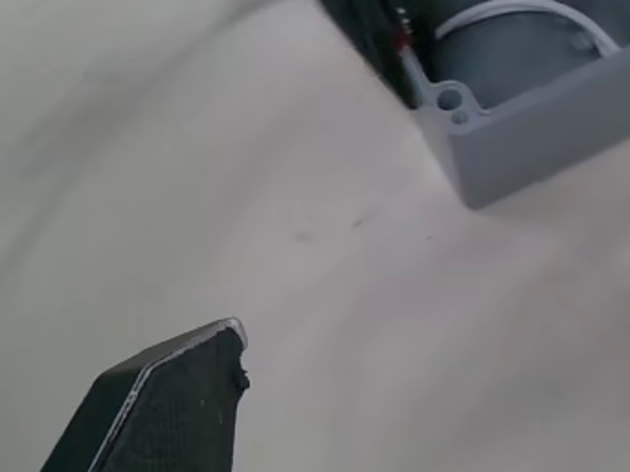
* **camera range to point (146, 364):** 8.5 cm.
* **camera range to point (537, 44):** 23.5 cm.
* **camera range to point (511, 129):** 19.2 cm.
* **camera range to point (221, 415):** 9.8 cm.
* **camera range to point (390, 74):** 21.5 cm.
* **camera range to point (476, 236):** 21.4 cm.
